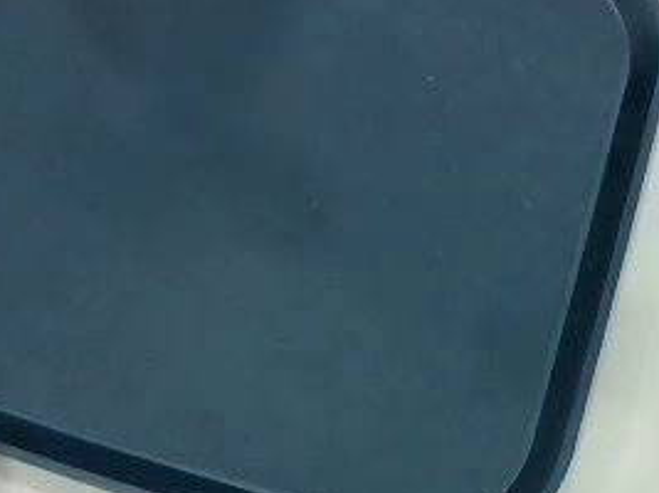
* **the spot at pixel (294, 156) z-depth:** 34.8 centimeters
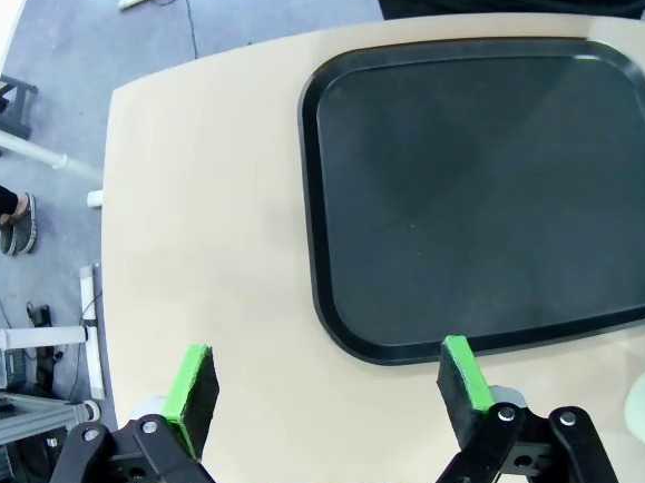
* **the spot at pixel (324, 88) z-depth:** 34.1 centimeters
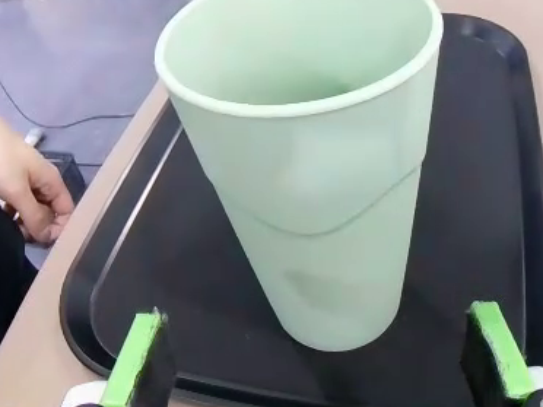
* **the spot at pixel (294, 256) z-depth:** 18.2 centimeters
